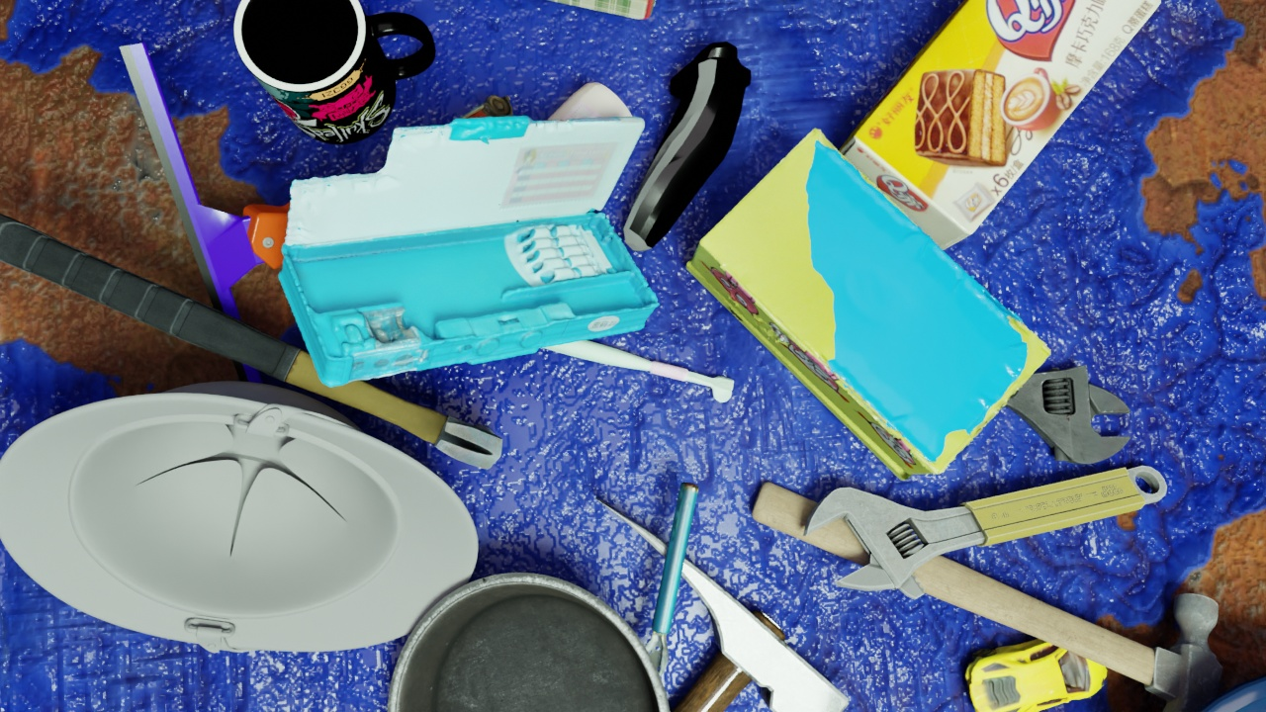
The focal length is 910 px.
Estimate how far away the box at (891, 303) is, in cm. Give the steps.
Edges: (749, 191), (985, 425)
Physical span ≈ 22.9 cm
Apparent span = √((985 - 749)² + (425 - 191)²) = 332 px
Depth = focal length · physical span / apparent span = 910 · 22.9 / 332 = 62.8 cm
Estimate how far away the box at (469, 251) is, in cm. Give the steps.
Edges: (279, 282), (615, 231)
Physical span ≈ 20.5 cm
Apparent span = √((615 - 279)² + (282 - 231)²) = 340 px
Depth = focal length · physical span / apparent span = 910 · 20.5 / 340 = 54.9 cm
